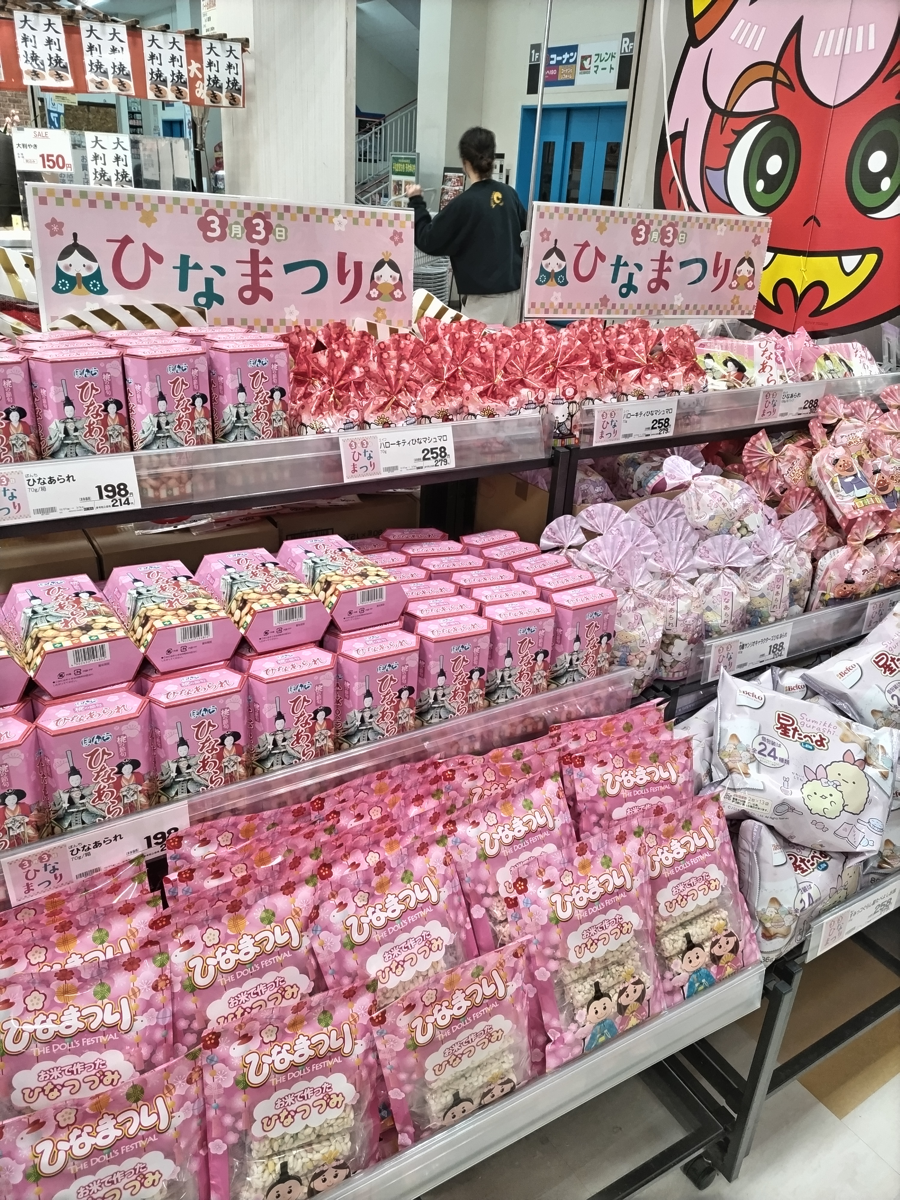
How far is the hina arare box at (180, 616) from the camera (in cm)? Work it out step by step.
Opposite edges: (130, 565), (206, 664)
Real span ~ 12.0 cm
Span in pixels = sqrt((206 - 130)**2 + (664 - 565)**2) = 125 px
Focal length ~ 900 px
Depth = focal length * real span / span in pixels = 900 * 12.0 / 125 = 86.4 cm
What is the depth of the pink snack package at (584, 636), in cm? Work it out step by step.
Opposite edges: (582, 586), (580, 681)
Real span ~ 11.1 cm
Span in pixels = sqrt((582 - 580)**2 + (681 - 586)**2) = 95 px
Depth = focal length * real span / span in pixels = 900 * 11.1 / 95 = 105.2 cm
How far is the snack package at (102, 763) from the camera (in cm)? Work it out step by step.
Opposite edges: (87, 697), (107, 819)
Real span ~ 12.2 cm
Span in pixels = sqrt((107 - 87)**2 + (819 - 697)**2) = 124 px
Depth = focal length * real span / span in pixels = 900 * 12.2 / 124 = 88.5 cm
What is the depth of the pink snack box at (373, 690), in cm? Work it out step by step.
Opposite edges: (378, 633), (378, 740)
Real span ~ 10.8 cm
Span in pixels = 740 - 633 = 107 px
Depth = focal length * real span / span in pixels = 900 * 10.8 / 107 = 90.8 cm
